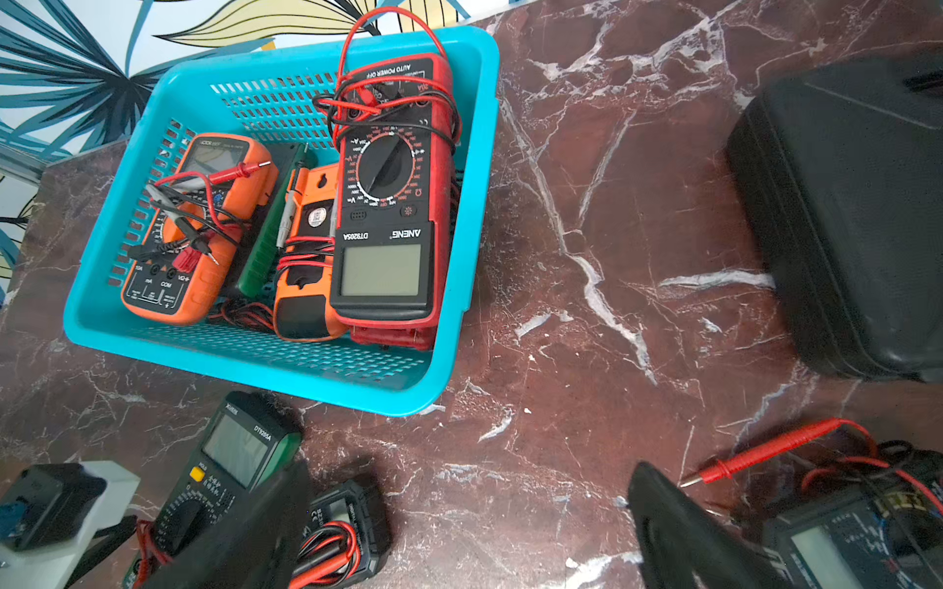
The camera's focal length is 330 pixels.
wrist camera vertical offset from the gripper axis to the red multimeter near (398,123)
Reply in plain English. In the gripper frame, the vertical correction needed to align with the red multimeter near (398,123) is 8.2 cm up.
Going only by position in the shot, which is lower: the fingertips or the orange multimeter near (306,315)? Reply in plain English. In the shot, the fingertips appear lower than the orange multimeter near (306,315).
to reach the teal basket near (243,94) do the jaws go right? No
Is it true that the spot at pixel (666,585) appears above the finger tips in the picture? No.
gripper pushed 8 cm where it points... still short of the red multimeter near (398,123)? Yes
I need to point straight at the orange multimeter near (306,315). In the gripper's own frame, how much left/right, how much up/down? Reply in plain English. The in-plane displacement from the gripper axis to the orange multimeter near (306,315) amounts to 14.0 cm left and 6.1 cm down.
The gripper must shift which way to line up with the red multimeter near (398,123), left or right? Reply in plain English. To center on the red multimeter near (398,123), the arm must translate left.
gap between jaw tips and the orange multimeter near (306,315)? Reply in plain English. The separation between the fingertips and the orange multimeter near (306,315) measures 24.2 cm.
